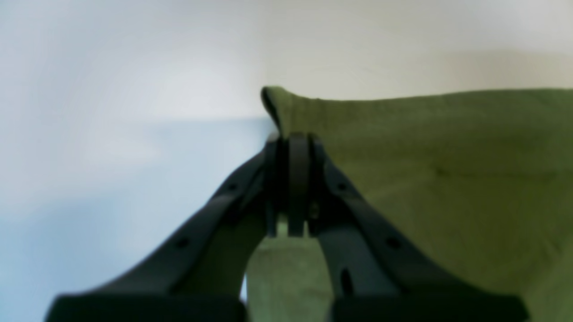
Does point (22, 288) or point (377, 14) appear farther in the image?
point (377, 14)

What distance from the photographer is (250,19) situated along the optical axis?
0.578ft

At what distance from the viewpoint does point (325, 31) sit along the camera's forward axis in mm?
180

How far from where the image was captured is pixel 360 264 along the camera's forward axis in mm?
67

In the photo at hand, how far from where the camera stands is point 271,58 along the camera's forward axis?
173 mm

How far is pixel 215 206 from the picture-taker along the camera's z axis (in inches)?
2.96

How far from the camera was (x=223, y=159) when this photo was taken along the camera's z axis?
159mm

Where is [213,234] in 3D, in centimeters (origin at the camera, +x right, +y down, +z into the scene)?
(-2.1, 1.9, 6.5)

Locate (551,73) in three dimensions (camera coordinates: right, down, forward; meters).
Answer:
(0.211, -0.074, 0.192)

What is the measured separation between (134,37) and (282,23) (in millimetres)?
103

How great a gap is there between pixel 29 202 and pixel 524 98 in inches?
13.28

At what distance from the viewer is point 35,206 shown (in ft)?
0.474

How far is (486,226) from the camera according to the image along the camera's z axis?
0.527ft

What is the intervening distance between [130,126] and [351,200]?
15.1cm

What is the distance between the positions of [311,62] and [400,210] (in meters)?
0.118

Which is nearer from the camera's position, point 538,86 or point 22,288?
point 22,288

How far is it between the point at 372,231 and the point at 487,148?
0.494ft

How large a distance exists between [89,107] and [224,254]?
15.4 centimetres

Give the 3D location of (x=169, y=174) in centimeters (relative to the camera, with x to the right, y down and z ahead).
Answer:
(-7.7, 0.7, 15.5)

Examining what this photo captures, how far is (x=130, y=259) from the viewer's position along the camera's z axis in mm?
144
